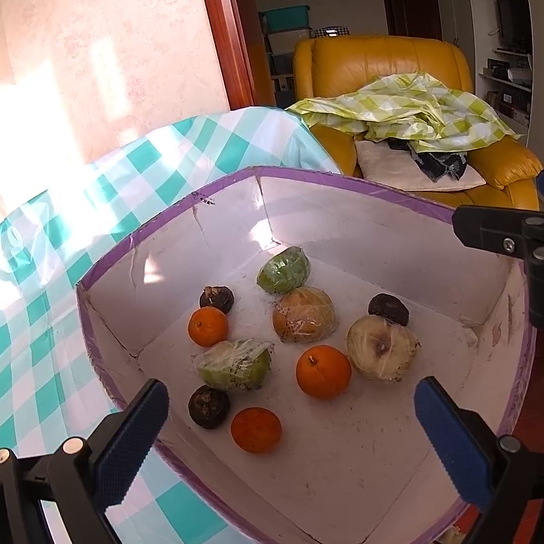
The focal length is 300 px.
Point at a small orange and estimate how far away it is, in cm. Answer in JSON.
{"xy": [322, 367], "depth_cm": 22.8}
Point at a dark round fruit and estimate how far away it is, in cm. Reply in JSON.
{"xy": [384, 305], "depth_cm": 27.1}
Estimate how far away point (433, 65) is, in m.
0.910
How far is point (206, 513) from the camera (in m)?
0.186
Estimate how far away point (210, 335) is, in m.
0.280
